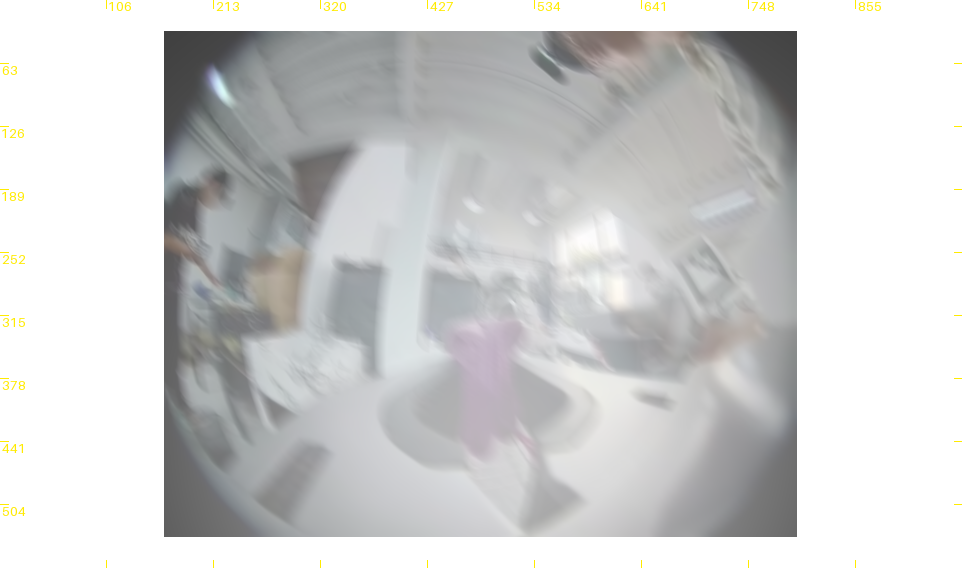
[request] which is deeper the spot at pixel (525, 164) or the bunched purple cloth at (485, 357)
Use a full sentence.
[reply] Of the spot at pixel (525, 164) and the bunched purple cloth at (485, 357), the one sitting further away is the spot at pixel (525, 164).
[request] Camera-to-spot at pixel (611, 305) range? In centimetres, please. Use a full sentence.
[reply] The estimated depth of the spot at pixel (611, 305) from the camera is 410 cm.
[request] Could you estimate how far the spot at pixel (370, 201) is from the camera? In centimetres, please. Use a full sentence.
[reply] Relative to the camera, the spot at pixel (370, 201) sits at a depth of 145 cm.
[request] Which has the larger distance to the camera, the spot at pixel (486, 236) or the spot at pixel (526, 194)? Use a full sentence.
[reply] Of the spot at pixel (486, 236) and the spot at pixel (526, 194), the one sitting further away is the spot at pixel (486, 236).
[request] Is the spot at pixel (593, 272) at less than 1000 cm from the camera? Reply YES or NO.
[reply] YES.
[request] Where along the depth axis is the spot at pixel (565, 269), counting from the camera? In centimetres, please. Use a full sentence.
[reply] The distance from the camera to the spot at pixel (565, 269) comes out to 628 cm.
